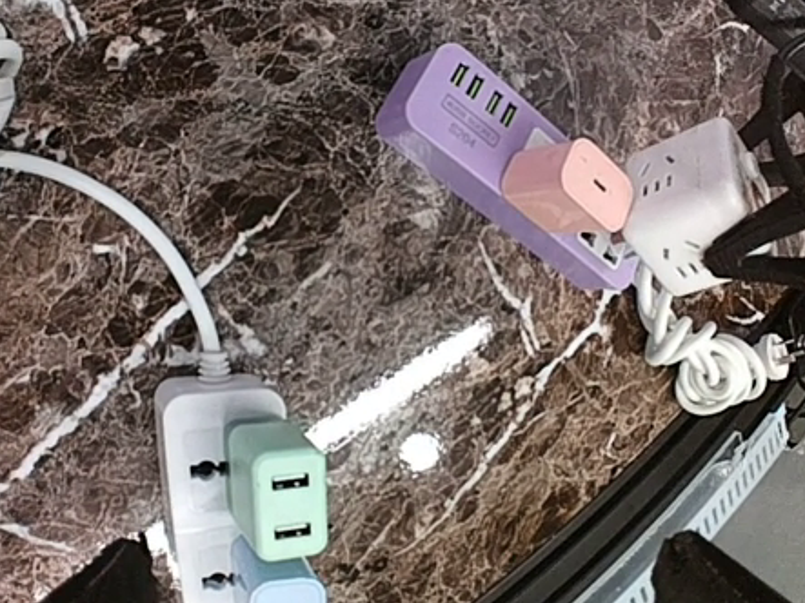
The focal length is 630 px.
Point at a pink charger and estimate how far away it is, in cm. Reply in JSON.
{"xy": [566, 187], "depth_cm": 24.7}
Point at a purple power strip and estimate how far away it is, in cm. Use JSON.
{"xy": [453, 118], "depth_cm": 27.2}
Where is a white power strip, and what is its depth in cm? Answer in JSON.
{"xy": [193, 409], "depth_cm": 21.8}
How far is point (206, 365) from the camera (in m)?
0.24
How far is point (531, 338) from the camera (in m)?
0.33
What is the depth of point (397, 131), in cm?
27.5
